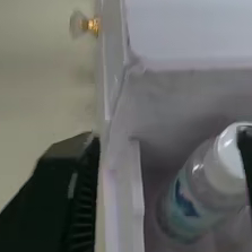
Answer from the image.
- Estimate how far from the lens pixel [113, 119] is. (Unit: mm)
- 188 millimetres.
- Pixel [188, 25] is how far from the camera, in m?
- 0.170 metres.
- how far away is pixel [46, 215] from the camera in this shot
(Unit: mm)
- 67 millimetres.
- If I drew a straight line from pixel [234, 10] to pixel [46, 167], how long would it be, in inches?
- 5.0 inches.
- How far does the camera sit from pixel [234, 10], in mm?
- 177 millimetres.
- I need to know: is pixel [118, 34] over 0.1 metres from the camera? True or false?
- True.
